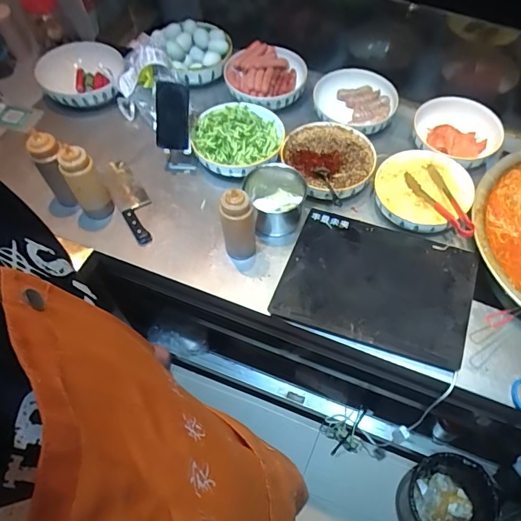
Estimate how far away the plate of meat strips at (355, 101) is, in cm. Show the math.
Edges: (313, 100), (398, 100)
Real size ≈ 22.7 cm
Size in the image = 398 − 313 = 85 px
Focal length ≈ 440 px
Depth = focal length × real size ÷ size in the image = 440 × 22.7 ÷ 85 = 117.5 cm
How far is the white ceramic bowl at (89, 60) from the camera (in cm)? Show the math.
Edges: (33, 70), (123, 70)
Real size ≈ 23.6 cm
Size in the image = 123 − 33 = 90 px
Depth = focal length × real size ÷ size in the image = 440 × 23.6 ÷ 90 = 115.4 cm
